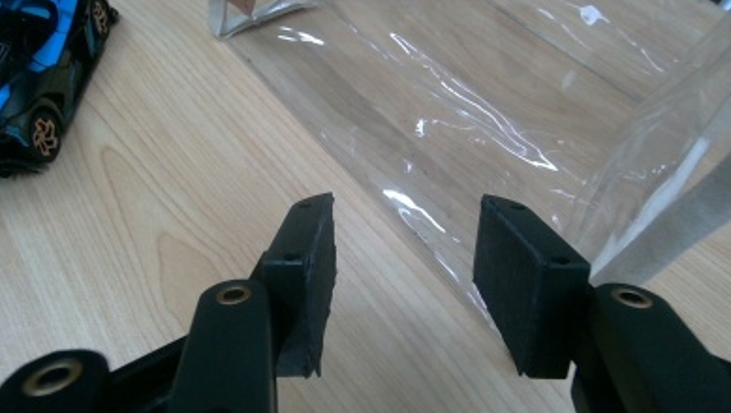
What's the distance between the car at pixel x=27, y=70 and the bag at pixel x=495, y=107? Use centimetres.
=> approx. 23.5 centimetres
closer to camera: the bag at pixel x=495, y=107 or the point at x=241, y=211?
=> the point at x=241, y=211
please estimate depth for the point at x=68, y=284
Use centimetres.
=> approx. 15.5 centimetres
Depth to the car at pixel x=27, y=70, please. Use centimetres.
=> approx. 17.9 centimetres
